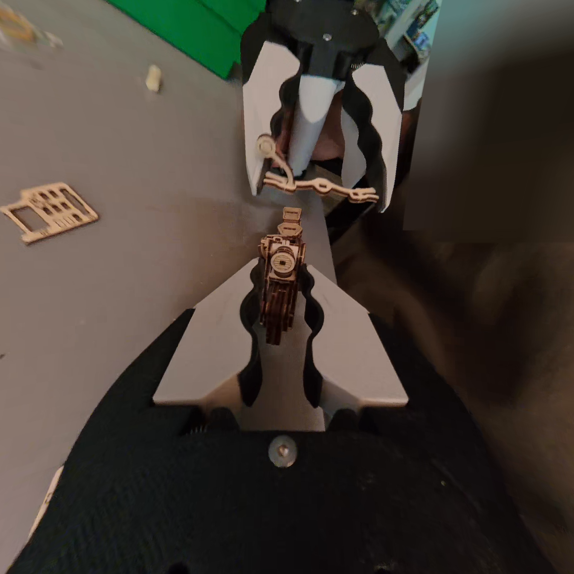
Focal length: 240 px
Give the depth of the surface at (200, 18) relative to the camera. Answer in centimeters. 24.8 centimeters
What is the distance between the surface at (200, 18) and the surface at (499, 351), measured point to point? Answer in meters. 0.409 meters
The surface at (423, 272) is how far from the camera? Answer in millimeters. 232 millimeters
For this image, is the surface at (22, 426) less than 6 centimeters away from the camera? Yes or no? No
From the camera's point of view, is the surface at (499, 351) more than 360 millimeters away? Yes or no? No
